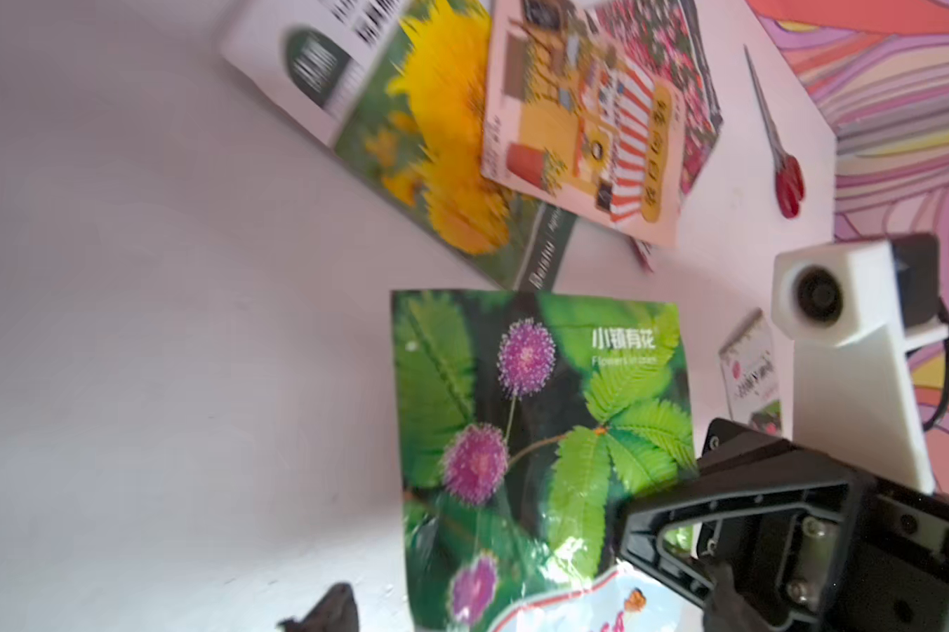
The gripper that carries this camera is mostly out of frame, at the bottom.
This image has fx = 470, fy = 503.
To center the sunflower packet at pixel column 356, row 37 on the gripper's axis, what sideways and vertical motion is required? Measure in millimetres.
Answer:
left: 69 millimetres; up: 106 millimetres
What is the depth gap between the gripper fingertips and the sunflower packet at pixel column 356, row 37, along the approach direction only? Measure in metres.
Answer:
0.163 metres
